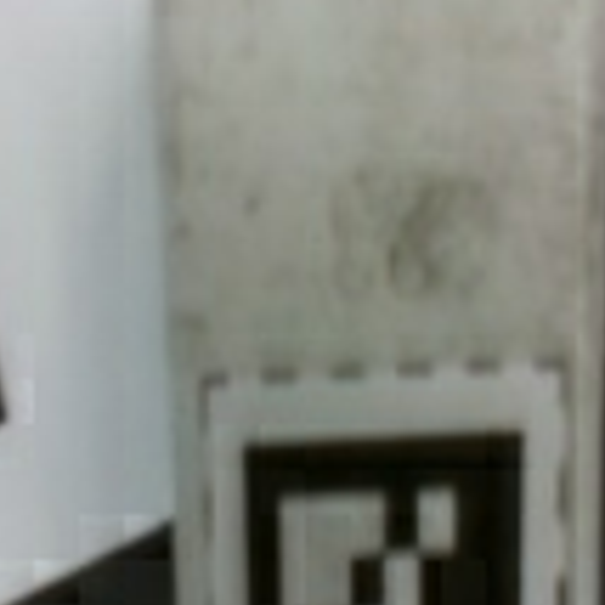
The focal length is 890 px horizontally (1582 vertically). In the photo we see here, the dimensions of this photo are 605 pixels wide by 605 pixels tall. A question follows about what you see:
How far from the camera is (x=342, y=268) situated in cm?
5.7

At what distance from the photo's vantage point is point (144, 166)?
0.093 meters

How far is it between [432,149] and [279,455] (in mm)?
15

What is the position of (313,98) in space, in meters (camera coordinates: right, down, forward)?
(0.001, -0.007, 0.055)

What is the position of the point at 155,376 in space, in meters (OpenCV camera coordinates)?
(-0.016, 0.004, 0.095)

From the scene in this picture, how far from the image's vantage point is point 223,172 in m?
0.056

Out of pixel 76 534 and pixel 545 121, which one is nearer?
pixel 545 121

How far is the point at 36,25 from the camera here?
92 millimetres

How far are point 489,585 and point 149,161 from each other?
0.048 meters

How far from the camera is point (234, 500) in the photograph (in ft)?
0.195

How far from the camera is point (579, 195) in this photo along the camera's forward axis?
5.6cm

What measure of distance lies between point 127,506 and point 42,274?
17mm

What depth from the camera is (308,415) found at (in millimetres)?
58

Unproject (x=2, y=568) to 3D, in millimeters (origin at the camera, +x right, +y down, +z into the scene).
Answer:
(-33, 16, 98)

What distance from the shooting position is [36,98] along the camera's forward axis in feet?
0.303

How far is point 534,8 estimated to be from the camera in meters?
0.054

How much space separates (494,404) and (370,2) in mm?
17

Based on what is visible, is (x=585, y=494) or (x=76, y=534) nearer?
(x=585, y=494)

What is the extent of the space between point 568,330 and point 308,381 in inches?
0.66

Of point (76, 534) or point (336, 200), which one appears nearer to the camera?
point (336, 200)
